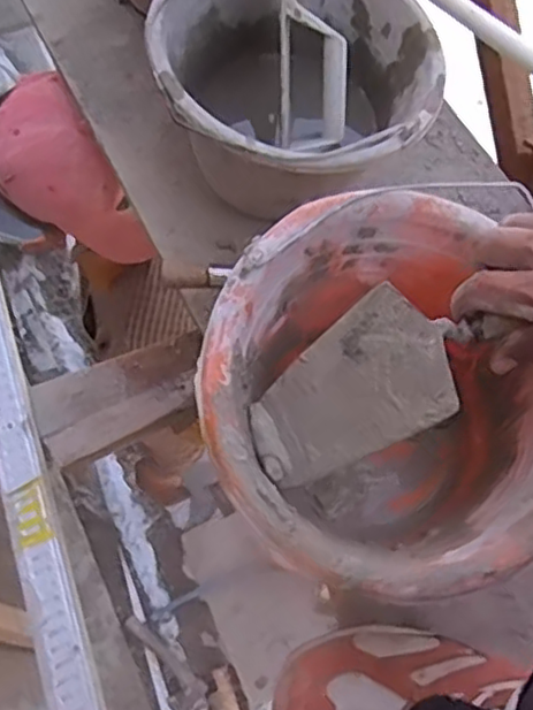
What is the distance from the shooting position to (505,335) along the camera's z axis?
1.450 feet

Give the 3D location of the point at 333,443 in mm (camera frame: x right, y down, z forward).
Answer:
(41, 54, 448)

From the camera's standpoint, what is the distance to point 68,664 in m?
0.57

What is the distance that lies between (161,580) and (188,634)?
0.569 feet

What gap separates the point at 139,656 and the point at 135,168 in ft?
5.79

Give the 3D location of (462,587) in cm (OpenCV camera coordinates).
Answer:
(10.6, 12.6, 39.9)

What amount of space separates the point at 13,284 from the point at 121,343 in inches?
55.64

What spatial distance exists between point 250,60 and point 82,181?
25.5 cm

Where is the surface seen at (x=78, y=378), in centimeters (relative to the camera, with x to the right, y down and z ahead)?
(-17.7, 2.1, 69.5)

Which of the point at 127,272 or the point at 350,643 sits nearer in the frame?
the point at 350,643

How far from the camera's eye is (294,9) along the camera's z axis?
2.030ft

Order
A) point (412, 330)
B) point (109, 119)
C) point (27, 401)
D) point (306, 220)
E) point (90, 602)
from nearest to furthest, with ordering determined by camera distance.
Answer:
point (412, 330) → point (306, 220) → point (27, 401) → point (109, 119) → point (90, 602)

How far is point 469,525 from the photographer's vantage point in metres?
0.47

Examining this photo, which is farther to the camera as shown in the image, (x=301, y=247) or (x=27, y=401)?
(x=27, y=401)

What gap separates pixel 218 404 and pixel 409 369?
11.4 cm

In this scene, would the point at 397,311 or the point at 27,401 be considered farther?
the point at 27,401

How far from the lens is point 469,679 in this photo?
483mm

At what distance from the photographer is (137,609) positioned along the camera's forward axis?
2172 mm

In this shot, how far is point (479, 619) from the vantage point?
541 mm

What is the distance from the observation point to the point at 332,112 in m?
0.67

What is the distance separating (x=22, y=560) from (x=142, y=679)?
1.71 m

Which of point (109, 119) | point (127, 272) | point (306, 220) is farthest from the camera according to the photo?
point (127, 272)

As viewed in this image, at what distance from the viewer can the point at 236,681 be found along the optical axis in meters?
2.19
